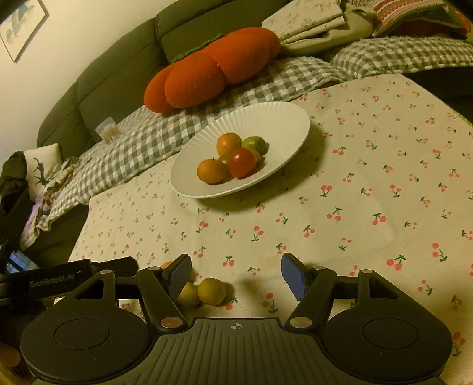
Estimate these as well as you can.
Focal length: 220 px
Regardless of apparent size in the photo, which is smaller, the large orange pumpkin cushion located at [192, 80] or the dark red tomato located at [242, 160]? The dark red tomato
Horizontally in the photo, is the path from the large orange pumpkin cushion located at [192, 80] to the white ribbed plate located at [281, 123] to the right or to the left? Right
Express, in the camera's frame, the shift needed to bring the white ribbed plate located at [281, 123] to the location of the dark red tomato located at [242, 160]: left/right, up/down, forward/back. Left by 5.9 centimetres, down by 6.7 centimetres, back by 4.8 centimetres
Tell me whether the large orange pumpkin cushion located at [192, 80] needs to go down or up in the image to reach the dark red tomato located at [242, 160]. Down
